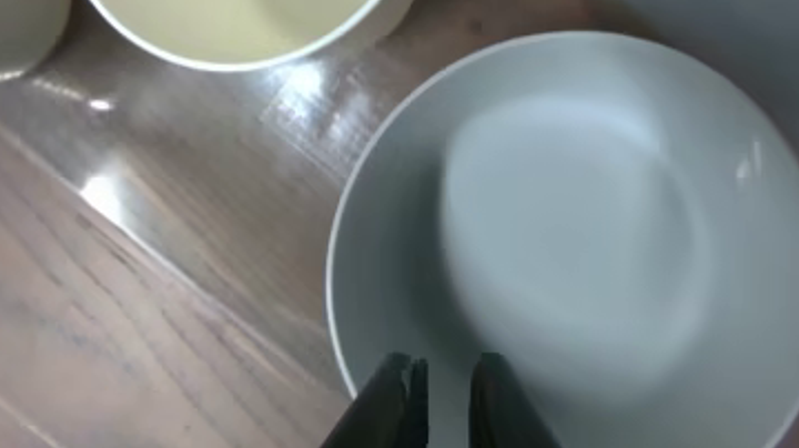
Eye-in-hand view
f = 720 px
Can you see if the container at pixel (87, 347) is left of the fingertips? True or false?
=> True.
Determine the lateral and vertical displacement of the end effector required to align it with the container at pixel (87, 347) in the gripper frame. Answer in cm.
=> Left: 12.0 cm and down: 9.1 cm.
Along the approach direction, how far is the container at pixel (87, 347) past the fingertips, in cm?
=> 12.0 cm.
